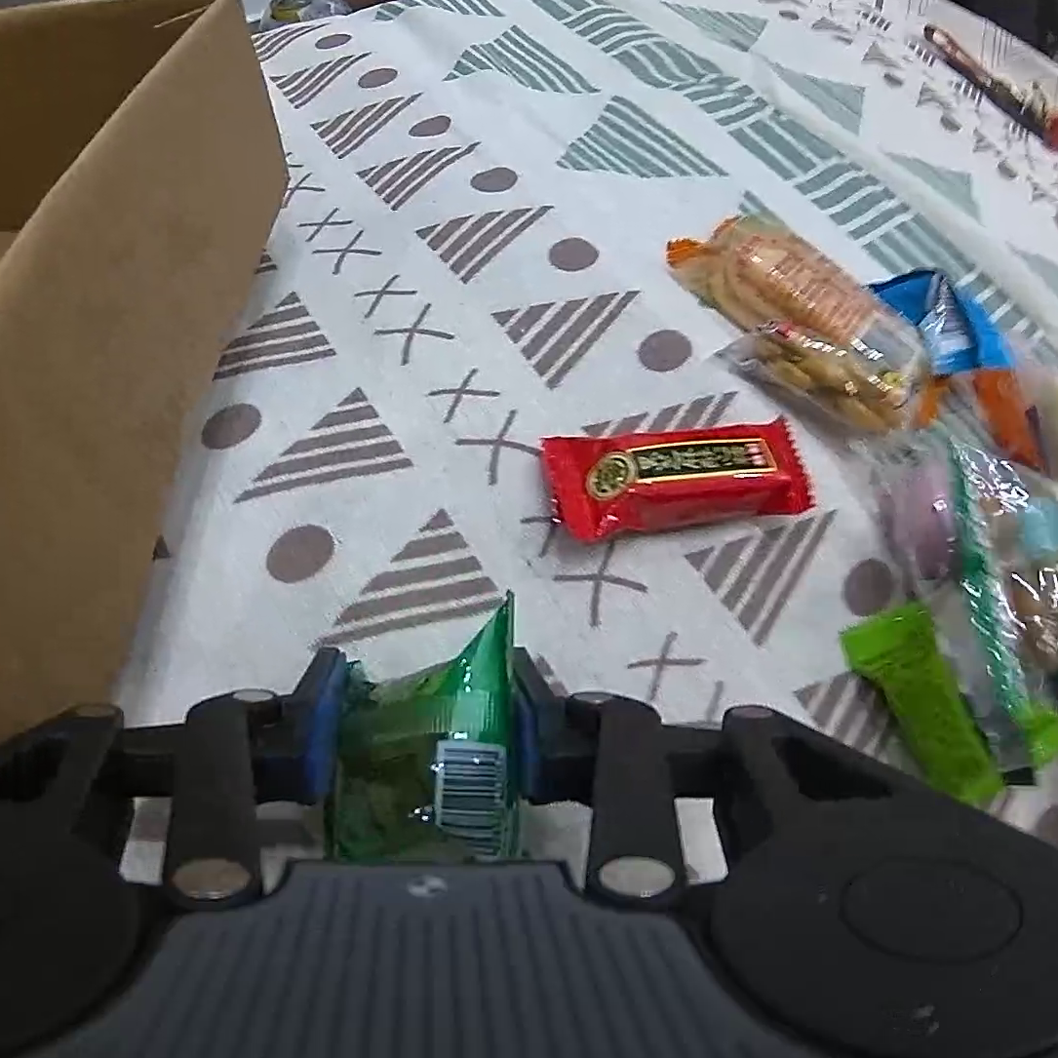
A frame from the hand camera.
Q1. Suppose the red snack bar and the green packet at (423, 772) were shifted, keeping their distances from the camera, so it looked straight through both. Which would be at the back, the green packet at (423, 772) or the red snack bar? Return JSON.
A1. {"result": "the red snack bar"}

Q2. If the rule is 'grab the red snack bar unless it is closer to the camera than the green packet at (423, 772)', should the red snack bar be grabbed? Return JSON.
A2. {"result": "yes"}

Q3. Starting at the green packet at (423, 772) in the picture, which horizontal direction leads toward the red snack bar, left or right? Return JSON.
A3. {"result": "right"}

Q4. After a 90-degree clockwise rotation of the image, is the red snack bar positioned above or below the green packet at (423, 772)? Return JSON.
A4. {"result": "below"}

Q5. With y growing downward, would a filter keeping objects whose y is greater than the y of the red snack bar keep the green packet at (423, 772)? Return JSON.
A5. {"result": "yes"}

